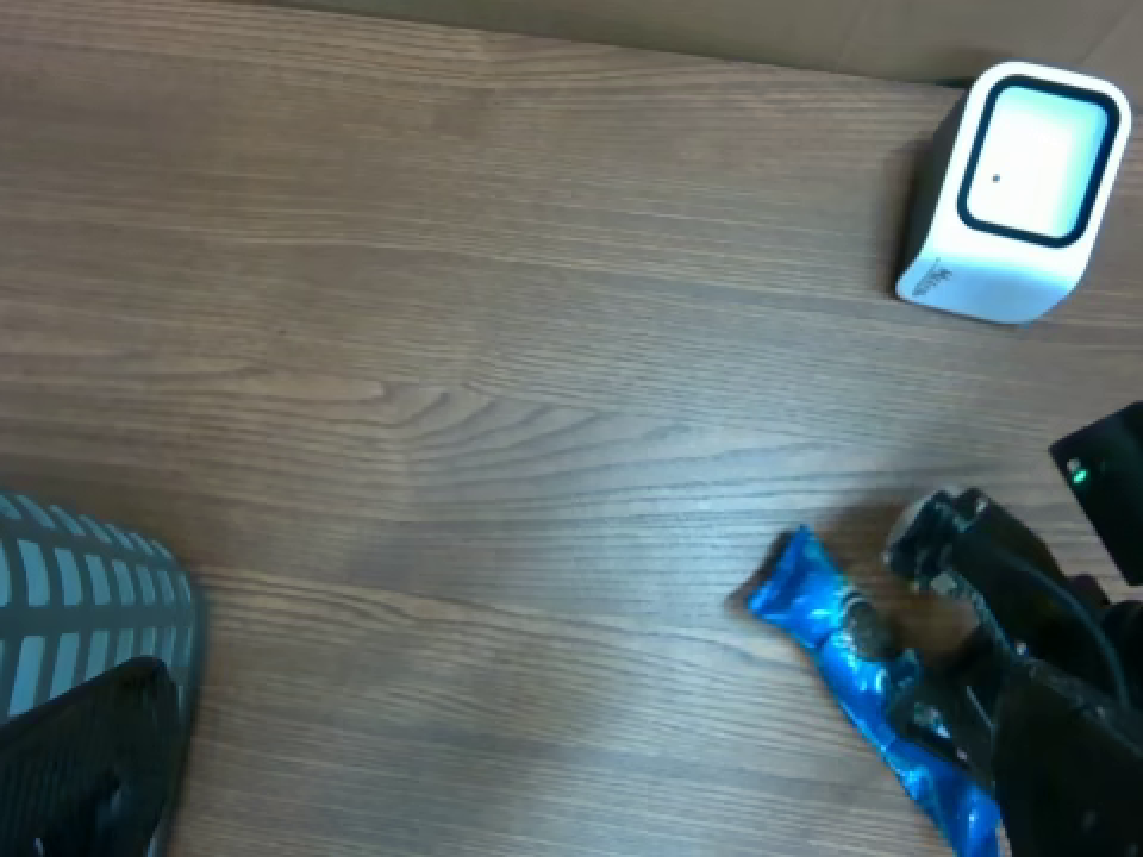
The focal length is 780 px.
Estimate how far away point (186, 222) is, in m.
0.492
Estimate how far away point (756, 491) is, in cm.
46.2
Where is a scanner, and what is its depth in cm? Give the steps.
Pixel: (1013, 194)
Edge pixels: (933, 168), (1101, 220)
Size in pixels = √((1101 - 933)² + (220 - 168)²) = 176 px
Physical size ≈ 9.3 cm
Depth = focal length · physical size / size in pixels = 780 · 9.3 / 176 = 41.2 cm
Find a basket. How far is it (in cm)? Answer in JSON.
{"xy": [3, 622], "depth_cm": 25.1}
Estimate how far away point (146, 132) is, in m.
0.504
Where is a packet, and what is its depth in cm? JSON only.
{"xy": [856, 667], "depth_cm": 42.0}
